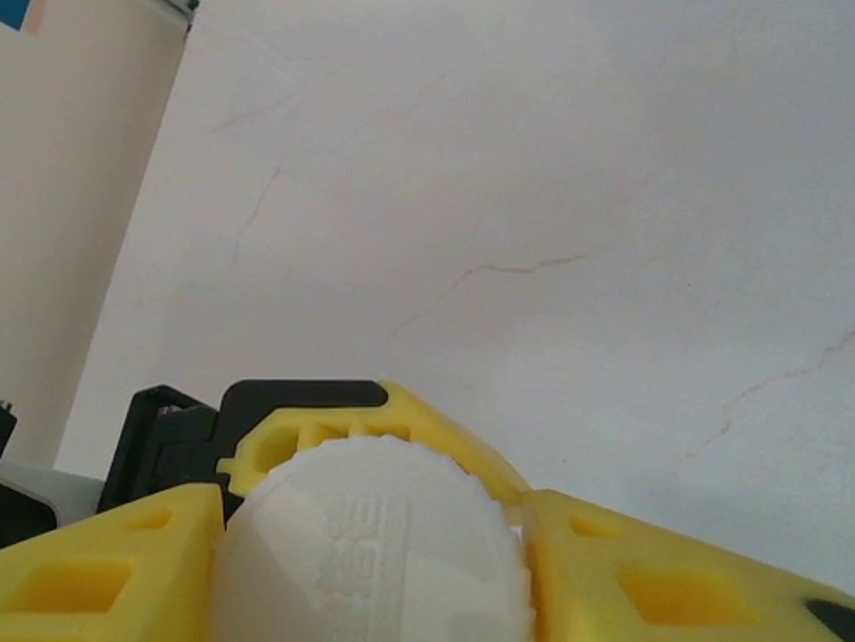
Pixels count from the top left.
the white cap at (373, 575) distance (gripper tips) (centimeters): 1.4
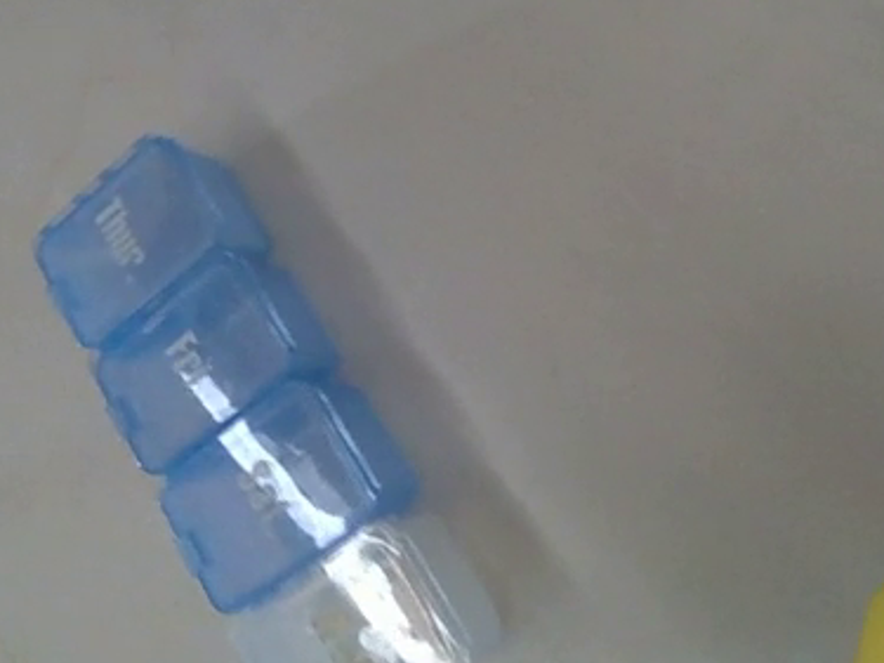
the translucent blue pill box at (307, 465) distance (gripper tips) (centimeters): 6.9
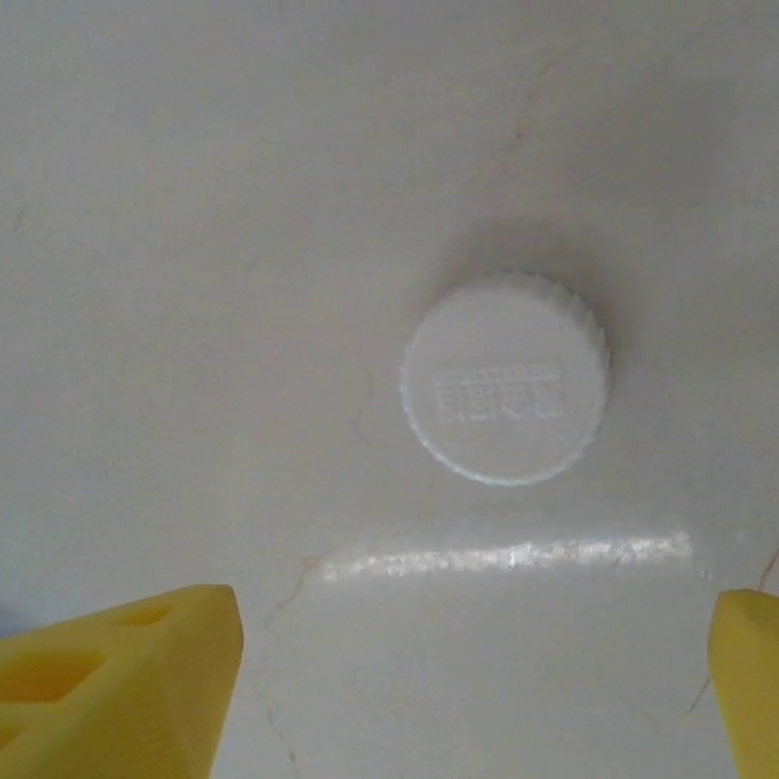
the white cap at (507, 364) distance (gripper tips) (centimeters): 4.7
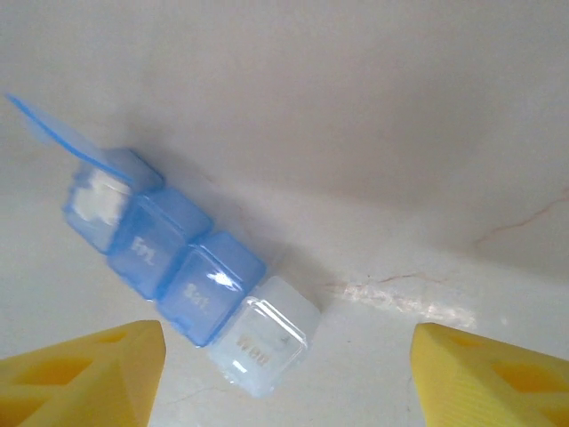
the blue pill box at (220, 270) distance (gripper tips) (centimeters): 4.2
